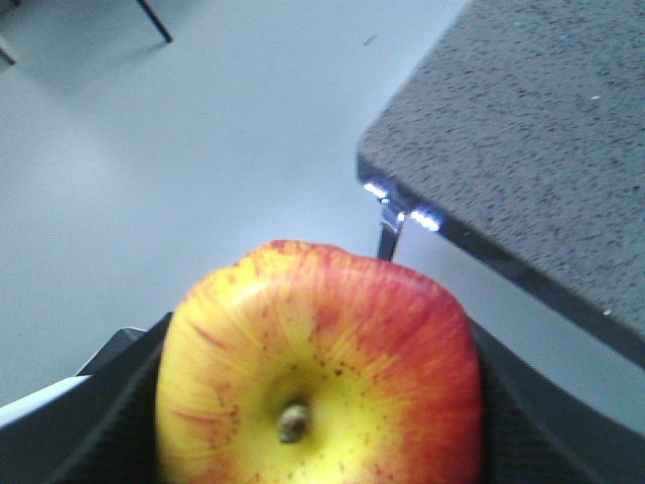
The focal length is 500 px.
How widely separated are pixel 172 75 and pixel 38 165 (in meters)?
0.416

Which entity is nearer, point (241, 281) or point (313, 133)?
point (241, 281)

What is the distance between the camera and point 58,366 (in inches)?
45.25

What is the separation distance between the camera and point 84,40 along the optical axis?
1.411 meters

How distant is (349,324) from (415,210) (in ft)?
0.756

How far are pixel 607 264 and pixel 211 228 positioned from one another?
1.029 metres

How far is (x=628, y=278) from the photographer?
273mm

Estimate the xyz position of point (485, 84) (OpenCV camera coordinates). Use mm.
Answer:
(103, -90, 317)

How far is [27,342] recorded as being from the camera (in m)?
1.170

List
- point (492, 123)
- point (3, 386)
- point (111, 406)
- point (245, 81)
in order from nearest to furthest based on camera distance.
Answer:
point (111, 406), point (492, 123), point (3, 386), point (245, 81)

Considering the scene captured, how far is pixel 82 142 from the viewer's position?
1.307m

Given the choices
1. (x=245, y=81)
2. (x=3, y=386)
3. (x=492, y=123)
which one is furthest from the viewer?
(x=245, y=81)

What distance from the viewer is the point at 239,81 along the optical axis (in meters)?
1.333

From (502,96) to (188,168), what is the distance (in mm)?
1054

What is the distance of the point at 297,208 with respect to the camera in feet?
3.964

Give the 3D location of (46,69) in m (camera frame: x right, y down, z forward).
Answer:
(-0.759, -0.434, 1.386)

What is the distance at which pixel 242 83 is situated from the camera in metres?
1.331

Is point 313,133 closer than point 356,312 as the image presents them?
No

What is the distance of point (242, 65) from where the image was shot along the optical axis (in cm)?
134.9

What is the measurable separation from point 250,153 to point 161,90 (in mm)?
315

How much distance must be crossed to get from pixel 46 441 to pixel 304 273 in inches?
1.83

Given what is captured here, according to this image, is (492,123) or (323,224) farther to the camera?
(323,224)

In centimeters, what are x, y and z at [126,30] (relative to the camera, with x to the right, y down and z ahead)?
(-55.1, -55.0, 141.3)
